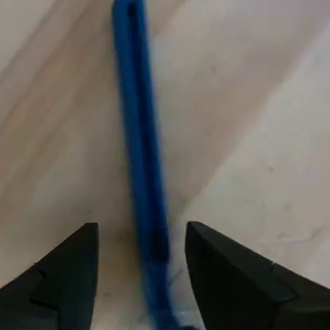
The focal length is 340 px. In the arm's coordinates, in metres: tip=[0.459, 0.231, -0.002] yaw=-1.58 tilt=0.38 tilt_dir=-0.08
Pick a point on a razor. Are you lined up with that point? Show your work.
Razor: pixel (138, 134)
Going straight down, the gripper lands at: (149, 243)
Gap right in the image ≈ -0.004 m
Gap up in the image ≈ 0.034 m
Image right, in the arm's axes = (cos(yaw), sin(yaw)) = (cos(-1.58), sin(-1.58)) = (-0.009, -1.000)
Image up, in the arm's axes = (-sin(yaw), cos(yaw)) = (1.000, -0.009)
Move = gap right × image right + gap up × image up = -0.004 × (-0.009, -1.000) + 0.034 × (1.000, -0.009) = (0.034, 0.004) m
Target = tip + move = (0.459, 0.231) + (0.034, 0.004) = (0.493, 0.235) m
Length of the move = √(0.034² + 0.004²) = 0.034 m
Lined up (within 0.02 m)? 0.034 ≥ 0.02, so no
